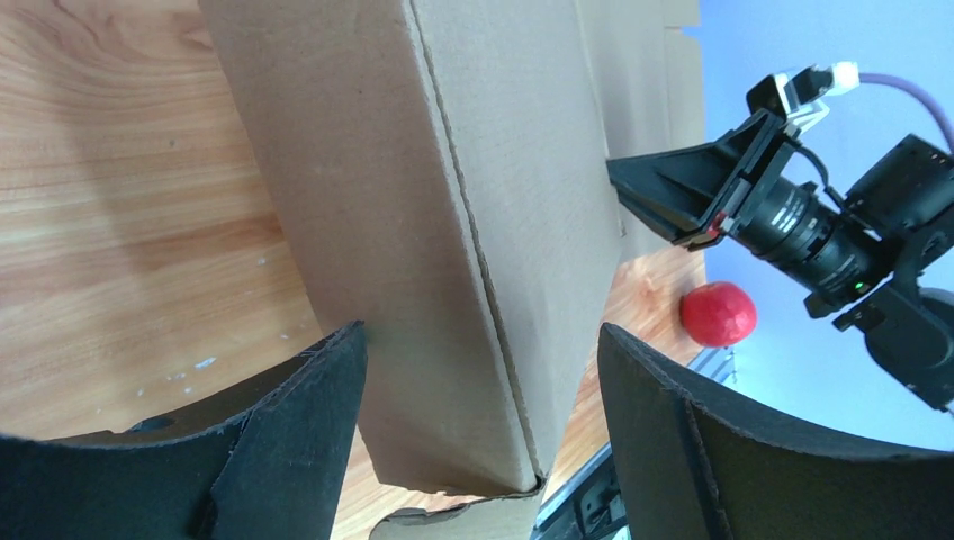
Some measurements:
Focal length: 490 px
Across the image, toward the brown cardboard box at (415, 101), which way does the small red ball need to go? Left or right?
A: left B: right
A

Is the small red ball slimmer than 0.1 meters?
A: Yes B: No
A

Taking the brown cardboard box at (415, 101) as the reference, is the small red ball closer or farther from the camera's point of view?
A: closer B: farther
B

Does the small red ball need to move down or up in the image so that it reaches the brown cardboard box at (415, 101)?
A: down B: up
B

